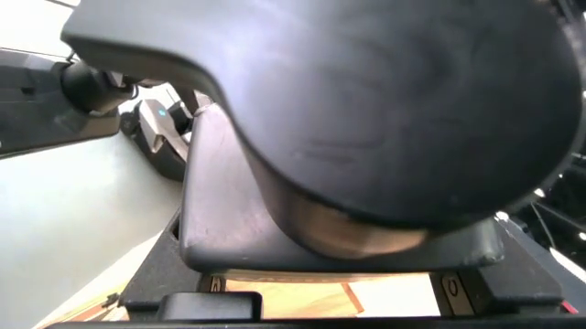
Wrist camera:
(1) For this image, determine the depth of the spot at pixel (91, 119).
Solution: Looks like 60.8 centimeters.
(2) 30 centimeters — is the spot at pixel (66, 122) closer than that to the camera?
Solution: Nope.
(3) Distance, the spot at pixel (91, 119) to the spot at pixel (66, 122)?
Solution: It's about 5.6 centimeters.
